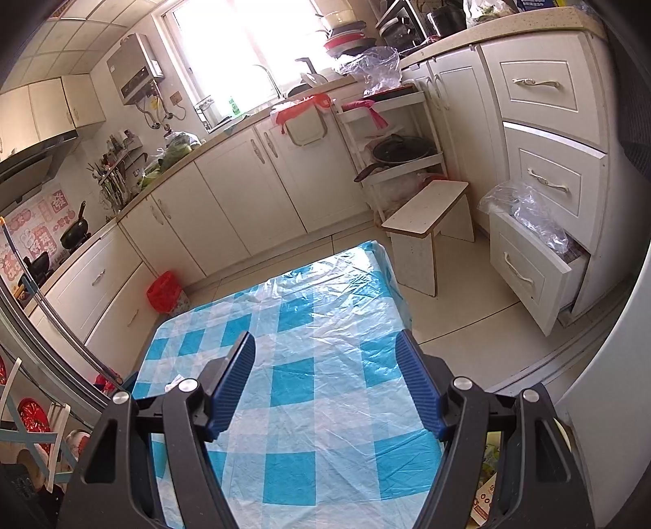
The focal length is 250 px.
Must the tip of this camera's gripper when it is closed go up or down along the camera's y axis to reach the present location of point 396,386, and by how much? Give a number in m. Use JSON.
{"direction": "down", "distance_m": 0.068}

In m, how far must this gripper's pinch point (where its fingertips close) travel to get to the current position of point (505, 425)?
0.096

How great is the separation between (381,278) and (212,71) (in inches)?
76.05

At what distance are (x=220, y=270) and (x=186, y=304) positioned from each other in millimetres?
323

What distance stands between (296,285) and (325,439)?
24.7 cm

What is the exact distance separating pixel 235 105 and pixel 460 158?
1.437 m

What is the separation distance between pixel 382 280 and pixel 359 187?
971 millimetres

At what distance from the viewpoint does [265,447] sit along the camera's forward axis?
204mm

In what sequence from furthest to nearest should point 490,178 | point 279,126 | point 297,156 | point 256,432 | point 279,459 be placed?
1. point 297,156
2. point 279,126
3. point 490,178
4. point 256,432
5. point 279,459

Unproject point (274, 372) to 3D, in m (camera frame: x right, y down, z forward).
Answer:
(-0.062, 0.119, 0.280)

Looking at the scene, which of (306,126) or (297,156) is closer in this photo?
(306,126)

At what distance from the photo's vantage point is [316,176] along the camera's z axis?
116.6cm

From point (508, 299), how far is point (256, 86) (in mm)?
1819

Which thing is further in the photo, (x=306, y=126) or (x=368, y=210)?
(x=368, y=210)

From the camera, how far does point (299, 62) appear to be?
1138 mm

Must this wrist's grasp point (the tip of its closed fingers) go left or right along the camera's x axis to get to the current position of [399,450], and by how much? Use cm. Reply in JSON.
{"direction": "right", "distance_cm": 5.9}

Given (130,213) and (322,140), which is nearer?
(322,140)

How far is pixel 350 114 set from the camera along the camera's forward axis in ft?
2.571

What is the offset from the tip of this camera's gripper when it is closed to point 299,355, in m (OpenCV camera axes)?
(-0.032, 0.062, 0.158)

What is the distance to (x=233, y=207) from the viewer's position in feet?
4.071

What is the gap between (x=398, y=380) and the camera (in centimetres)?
21.1

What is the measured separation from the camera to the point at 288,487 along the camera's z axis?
0.162m

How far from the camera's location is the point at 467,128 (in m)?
0.613

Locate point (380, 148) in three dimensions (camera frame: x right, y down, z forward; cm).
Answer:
(23.9, -53.9, 97.5)

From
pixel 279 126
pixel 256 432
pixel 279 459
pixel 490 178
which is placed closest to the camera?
pixel 279 459

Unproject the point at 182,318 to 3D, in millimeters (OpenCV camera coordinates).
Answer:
(-303, 95, 465)

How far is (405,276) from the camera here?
864mm
